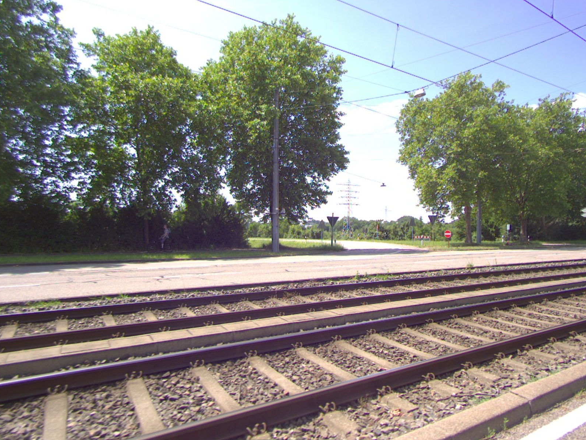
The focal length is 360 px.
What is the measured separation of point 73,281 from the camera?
9398 millimetres

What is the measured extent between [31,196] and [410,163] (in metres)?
35.6

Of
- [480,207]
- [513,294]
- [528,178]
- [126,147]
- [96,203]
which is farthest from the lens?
[480,207]

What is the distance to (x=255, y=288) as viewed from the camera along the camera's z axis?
8.45m

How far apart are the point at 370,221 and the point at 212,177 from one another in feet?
171

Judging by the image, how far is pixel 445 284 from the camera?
10348 millimetres

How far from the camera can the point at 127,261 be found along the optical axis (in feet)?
53.1

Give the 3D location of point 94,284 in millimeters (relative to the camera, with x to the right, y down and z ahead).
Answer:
(-4967, 1544, 8840)

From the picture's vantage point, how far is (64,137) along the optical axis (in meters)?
24.0

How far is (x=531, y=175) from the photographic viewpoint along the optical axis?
140ft

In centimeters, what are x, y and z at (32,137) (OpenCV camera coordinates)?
(-1695, -515, 2295)

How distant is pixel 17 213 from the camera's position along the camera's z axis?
21.9m

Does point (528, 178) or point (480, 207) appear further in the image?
point (480, 207)

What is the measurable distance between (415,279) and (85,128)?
23.2 m

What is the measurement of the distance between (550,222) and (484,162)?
38.1 meters

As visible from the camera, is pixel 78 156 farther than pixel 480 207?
No

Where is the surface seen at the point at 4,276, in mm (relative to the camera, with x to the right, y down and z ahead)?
(-8568, 1598, 10421)

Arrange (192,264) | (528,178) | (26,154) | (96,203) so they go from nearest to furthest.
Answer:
(192,264) → (96,203) → (26,154) → (528,178)

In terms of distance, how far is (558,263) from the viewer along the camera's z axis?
15778 mm

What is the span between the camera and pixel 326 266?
13710mm

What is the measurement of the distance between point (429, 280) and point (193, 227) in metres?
22.0

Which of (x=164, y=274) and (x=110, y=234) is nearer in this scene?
(x=164, y=274)

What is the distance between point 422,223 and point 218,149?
156 ft
